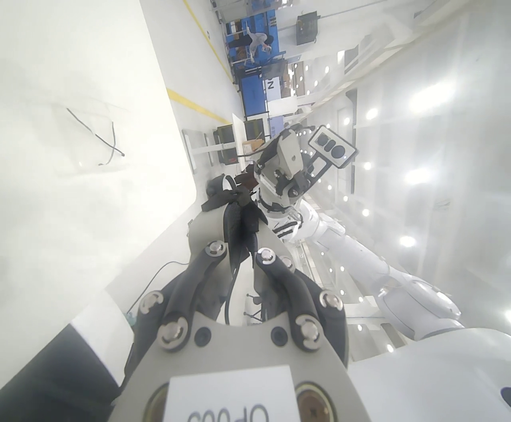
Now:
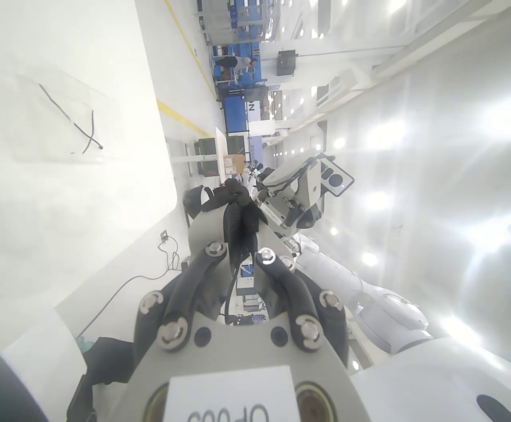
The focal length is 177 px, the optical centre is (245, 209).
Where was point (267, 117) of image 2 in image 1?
[288, 94]
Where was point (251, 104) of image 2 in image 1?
[270, 81]
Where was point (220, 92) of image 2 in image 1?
[236, 74]
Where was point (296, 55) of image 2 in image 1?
[318, 17]
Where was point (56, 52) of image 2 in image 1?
[76, 75]
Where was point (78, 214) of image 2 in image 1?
[110, 215]
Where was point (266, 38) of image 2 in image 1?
[283, 3]
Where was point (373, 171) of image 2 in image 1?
[414, 143]
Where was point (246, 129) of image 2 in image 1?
[266, 110]
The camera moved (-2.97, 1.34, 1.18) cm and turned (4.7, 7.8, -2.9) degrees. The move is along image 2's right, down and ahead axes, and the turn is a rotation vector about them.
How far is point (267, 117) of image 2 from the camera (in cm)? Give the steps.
In image 1: (288, 94)
Lens distortion: small
With the camera's turn undone = (288, 94) rotated by (-4.7, -7.8, 2.9) degrees = (267, 118)
Disparity in y = 118 - 117 = 1 px, too small to triangulate
Estimated depth ~ 615.1 cm
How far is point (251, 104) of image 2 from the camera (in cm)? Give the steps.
In image 1: (270, 81)
Lens distortion: small
With the camera's turn undone = (270, 81) rotated by (-4.7, -7.8, 2.9) degrees = (251, 104)
Disparity in x = 251 - 251 = 0 px, too small to triangulate
Estimated depth ~ 574.7 cm
